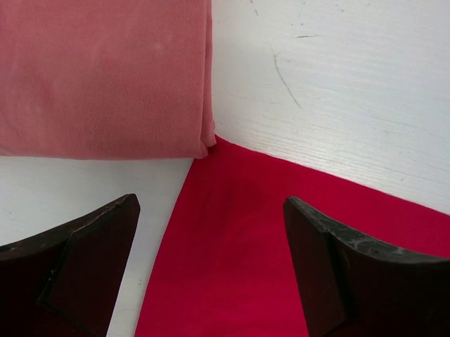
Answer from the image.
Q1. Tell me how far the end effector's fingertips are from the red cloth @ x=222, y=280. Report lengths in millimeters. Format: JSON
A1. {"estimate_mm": 80}

